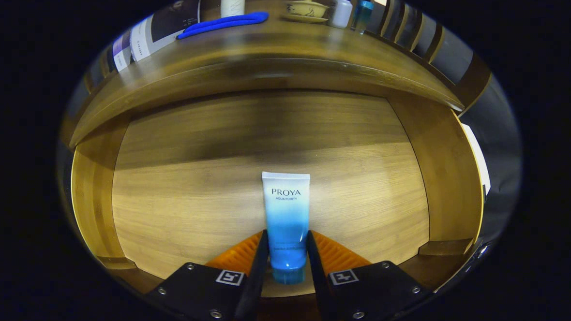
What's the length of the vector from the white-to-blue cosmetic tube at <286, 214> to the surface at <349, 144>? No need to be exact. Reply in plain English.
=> I'd say 12 centimeters.
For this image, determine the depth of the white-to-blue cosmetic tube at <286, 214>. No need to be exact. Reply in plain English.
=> Depth: 13 centimeters.
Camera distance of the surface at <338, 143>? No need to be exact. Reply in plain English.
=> 18 centimeters, roughly.
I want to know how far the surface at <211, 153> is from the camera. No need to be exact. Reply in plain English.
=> It's about 16 centimeters away.
